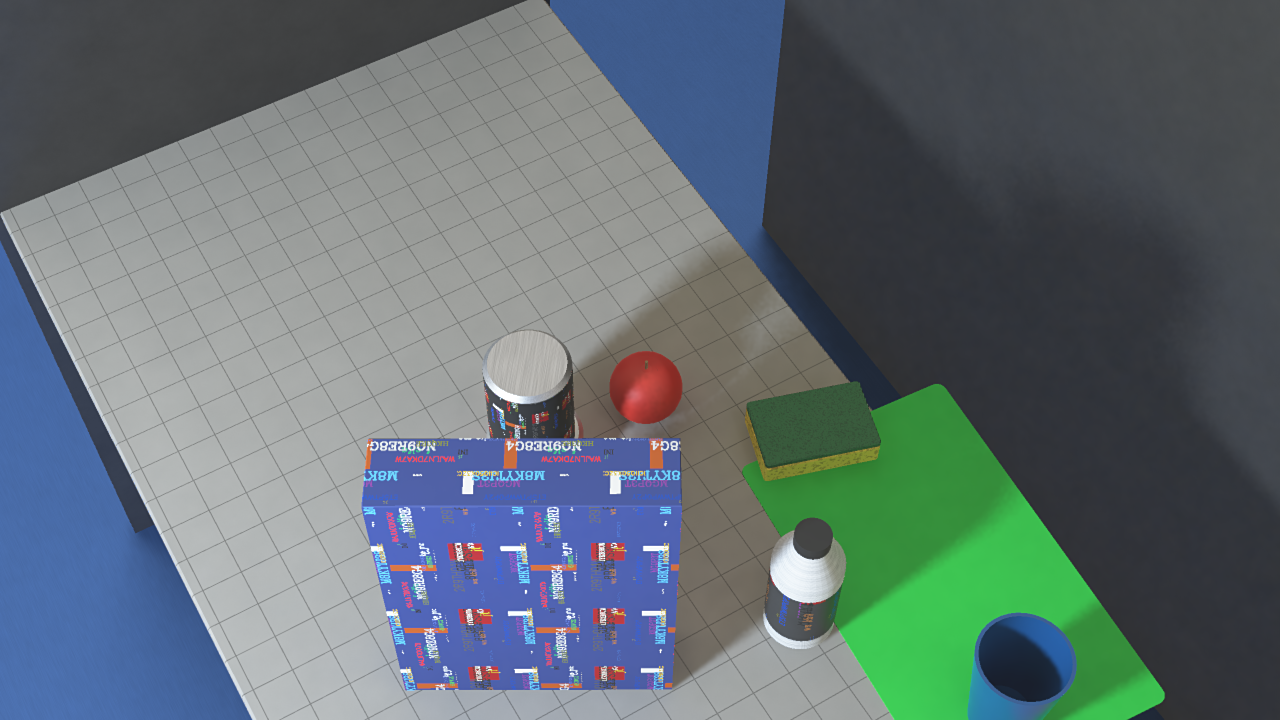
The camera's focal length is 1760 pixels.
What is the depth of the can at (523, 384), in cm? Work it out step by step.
Real span: about 7.1 cm
Edge pixels: (484, 384), (572, 384)
Span in pixels = 572 - 484 = 88 px
Distance = focal length * real span / span in pixels = 1760 * 7.1 / 88 = 142.0 cm
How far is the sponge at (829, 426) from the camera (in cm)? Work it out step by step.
Real span: about 10.9 cm
Edge pixels: (752, 442), (872, 418)
Span in pixels = sqrt((872 - 752)^2 + (442 - 418)^2) = 122 px
Distance = focal length * real span / span in pixels = 1760 * 10.9 / 122 = 157.2 cm
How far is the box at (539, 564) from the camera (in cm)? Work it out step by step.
Real span: about 21.6 cm
Edge pixels: (375, 564), (678, 564)
Span in pixels = 678 - 375 = 303 px
Distance = focal length * real span / span in pixels = 1760 * 21.6 / 303 = 125.5 cm
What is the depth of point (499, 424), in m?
1.464
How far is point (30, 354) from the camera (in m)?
2.379
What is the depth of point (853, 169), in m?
2.193
